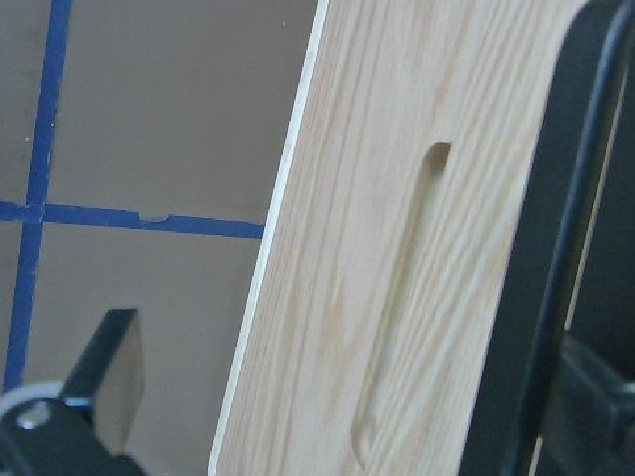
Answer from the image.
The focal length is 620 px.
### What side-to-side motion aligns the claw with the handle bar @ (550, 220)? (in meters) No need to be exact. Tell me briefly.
Estimate: 0.04 meters right.

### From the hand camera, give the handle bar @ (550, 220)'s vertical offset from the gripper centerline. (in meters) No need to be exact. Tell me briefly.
Around 0.04 meters up, I think.

